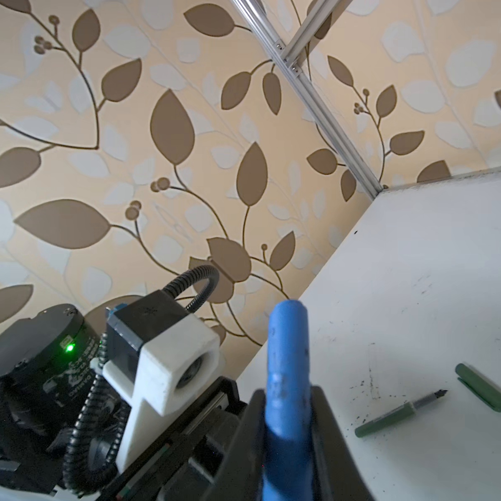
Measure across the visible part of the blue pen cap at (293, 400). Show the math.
True size ≈ 1.3 cm
Edge pixels: (265, 400), (310, 400)
Apparent size = 310 - 265 = 45 px
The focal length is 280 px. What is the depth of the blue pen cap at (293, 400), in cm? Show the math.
Depth = focal length × true size / apparent size = 280 × 1.3 / 45 = 8.1 cm
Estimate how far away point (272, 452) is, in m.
0.073
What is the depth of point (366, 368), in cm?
41.9
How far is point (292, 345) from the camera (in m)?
0.083
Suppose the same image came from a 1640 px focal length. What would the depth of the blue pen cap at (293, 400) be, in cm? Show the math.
Depth = focal length × true size / apparent size = 1640 × 1.3 / 45 = 47.4 cm
